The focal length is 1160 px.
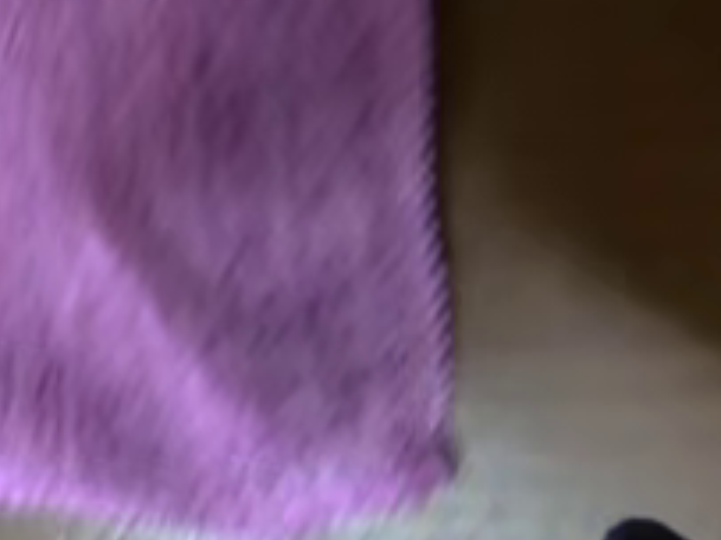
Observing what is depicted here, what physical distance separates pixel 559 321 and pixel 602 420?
1.1cm

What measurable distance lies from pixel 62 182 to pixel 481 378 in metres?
0.054

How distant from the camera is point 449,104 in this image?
0.426 ft

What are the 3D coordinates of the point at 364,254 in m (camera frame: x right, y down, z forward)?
(0.000, -0.002, 0.134)

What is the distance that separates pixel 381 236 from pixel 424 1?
27 millimetres

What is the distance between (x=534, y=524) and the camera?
5.32 inches

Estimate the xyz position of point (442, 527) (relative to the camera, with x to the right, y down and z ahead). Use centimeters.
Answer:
(0.9, 2.9, 13.8)

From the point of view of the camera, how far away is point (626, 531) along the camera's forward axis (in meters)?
0.097

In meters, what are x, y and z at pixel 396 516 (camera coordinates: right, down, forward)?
(0.003, 0.028, 0.139)

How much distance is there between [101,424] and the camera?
0.145 metres

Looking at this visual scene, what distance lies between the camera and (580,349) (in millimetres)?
131

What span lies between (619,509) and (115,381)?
2.36 inches

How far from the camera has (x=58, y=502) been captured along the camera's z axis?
14.7cm

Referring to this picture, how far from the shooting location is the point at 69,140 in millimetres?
137

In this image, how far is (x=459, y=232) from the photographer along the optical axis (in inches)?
5.19

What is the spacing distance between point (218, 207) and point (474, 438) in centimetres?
3.9

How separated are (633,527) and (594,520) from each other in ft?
0.123

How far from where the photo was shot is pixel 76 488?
5.75 inches
